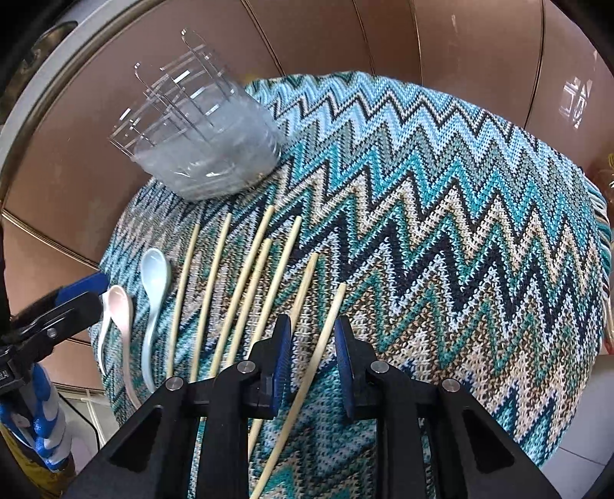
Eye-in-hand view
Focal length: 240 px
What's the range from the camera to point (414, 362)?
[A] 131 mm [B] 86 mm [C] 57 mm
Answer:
[A] 131 mm
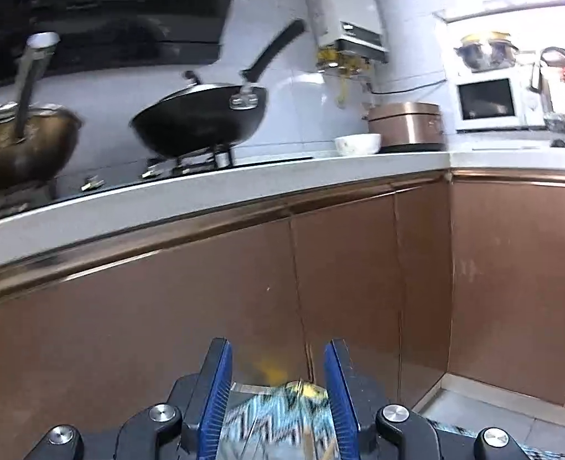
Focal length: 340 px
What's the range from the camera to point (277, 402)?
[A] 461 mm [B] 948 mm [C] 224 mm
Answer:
[A] 461 mm
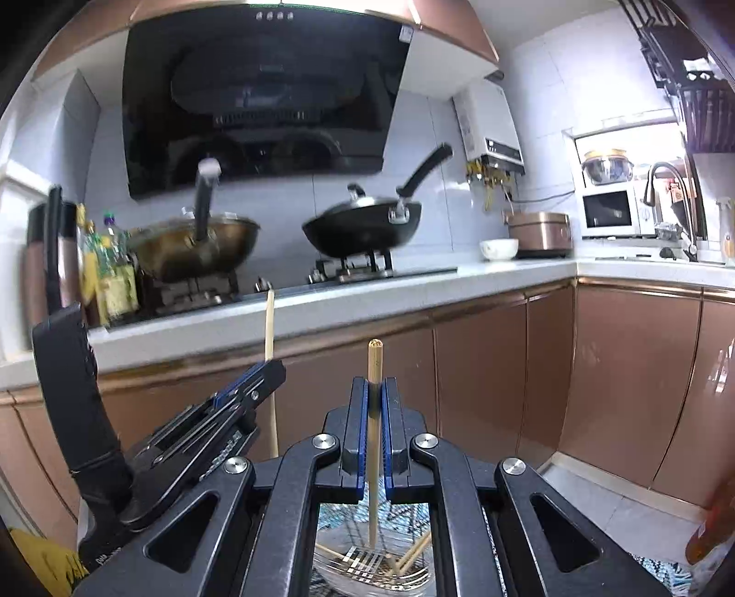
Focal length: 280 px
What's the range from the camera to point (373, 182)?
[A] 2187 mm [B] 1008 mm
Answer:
[B] 1008 mm
